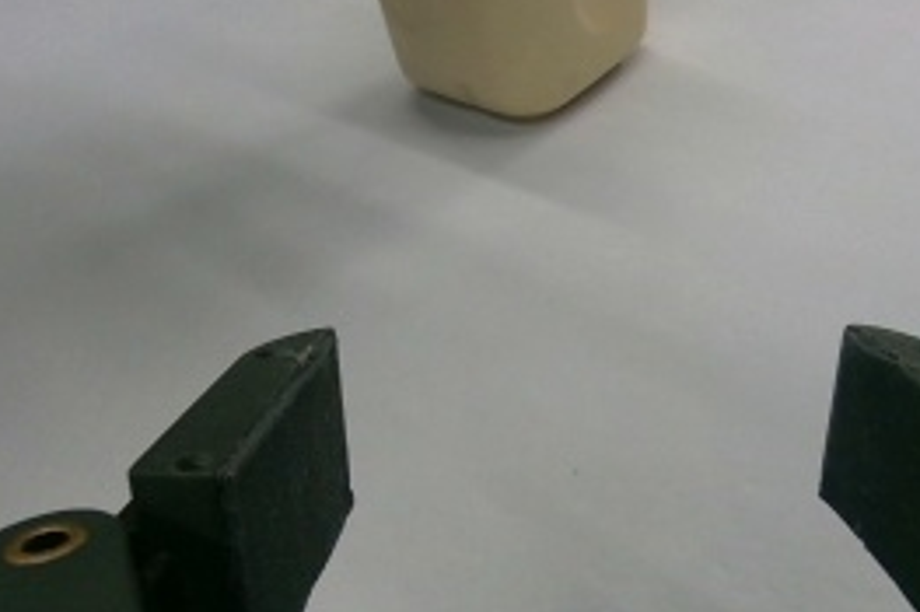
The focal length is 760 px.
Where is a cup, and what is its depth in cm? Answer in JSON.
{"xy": [522, 36], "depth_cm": 25.4}
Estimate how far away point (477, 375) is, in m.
0.21
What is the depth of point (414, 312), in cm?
22.6
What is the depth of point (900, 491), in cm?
9.0
